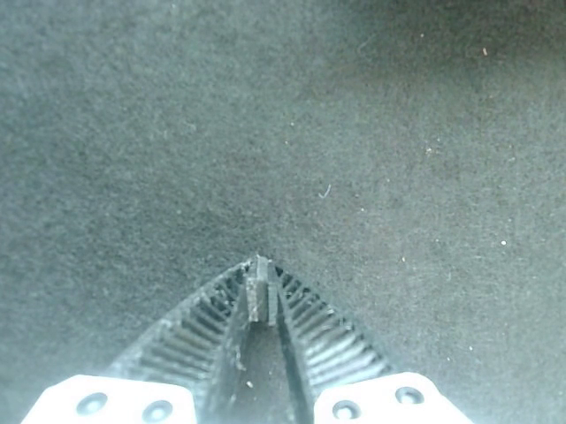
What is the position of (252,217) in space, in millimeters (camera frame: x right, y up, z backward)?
(-12, -2, -128)

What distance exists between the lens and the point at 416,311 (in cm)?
14.1

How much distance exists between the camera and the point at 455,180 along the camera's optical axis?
14.4 cm

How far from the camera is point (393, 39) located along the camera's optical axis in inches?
5.54

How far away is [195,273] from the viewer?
128 mm

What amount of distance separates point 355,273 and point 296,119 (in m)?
0.057

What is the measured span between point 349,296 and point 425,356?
0.035m

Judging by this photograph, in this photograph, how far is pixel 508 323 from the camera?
14.6cm

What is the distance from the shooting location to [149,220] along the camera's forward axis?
125 mm

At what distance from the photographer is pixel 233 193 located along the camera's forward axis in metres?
0.126

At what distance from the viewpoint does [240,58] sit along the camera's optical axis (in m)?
0.133

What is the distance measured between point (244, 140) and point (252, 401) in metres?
0.086

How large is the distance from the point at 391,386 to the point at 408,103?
9.9 centimetres

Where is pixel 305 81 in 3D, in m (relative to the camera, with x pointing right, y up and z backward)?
(0.005, 0.045, -0.136)

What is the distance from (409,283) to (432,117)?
0.197ft

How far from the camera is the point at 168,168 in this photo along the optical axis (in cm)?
12.3

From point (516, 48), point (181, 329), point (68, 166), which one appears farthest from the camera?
point (516, 48)

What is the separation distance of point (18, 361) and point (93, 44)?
9.9cm

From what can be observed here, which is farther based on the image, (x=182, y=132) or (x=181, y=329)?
(x=182, y=132)

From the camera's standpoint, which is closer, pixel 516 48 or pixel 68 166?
pixel 68 166

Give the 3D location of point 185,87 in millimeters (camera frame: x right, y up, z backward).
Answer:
(-34, 41, -130)

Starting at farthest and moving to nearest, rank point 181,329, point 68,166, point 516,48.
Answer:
point 516,48 > point 68,166 > point 181,329

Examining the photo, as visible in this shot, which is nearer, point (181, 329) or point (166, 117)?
point (181, 329)
